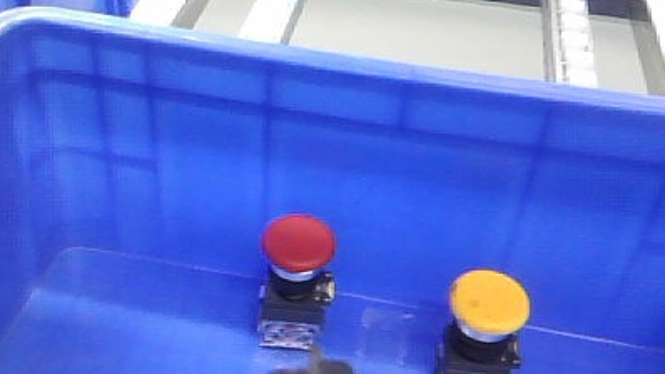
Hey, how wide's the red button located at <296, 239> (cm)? About 3.7 cm.
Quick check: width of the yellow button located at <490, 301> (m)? About 0.038 m.
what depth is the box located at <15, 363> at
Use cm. About 45.3 cm.
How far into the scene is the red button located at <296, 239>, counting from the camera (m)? About 0.429 m.
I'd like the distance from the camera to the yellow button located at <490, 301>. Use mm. About 403 mm.
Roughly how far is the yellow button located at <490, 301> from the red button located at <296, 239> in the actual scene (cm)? About 10.2 cm.
